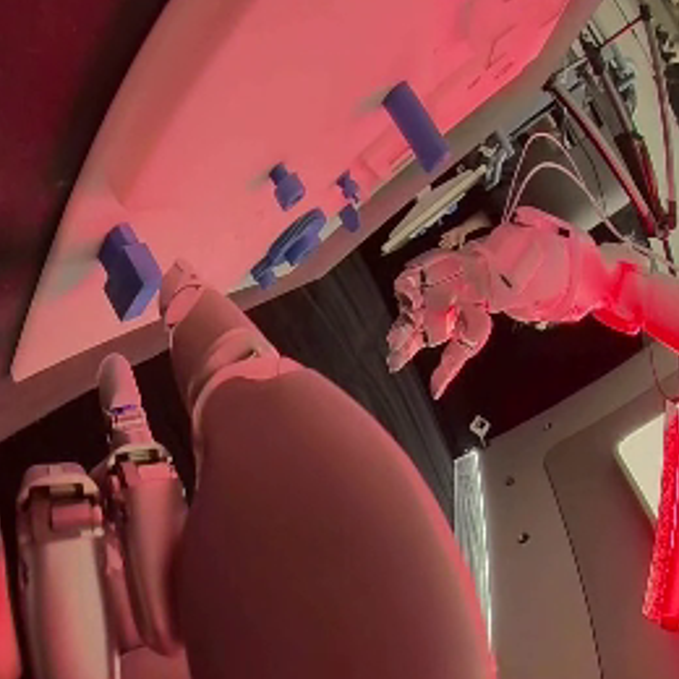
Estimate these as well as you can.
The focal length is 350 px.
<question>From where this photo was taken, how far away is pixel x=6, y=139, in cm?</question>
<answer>5.8 cm</answer>
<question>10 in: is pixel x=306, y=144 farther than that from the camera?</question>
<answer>no</answer>
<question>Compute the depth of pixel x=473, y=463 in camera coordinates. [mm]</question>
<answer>2754 mm</answer>
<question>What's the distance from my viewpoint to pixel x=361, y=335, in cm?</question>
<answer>201.7 cm</answer>
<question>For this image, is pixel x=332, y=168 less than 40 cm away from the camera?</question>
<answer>yes</answer>
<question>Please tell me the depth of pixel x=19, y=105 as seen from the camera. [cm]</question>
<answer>5.6 cm</answer>
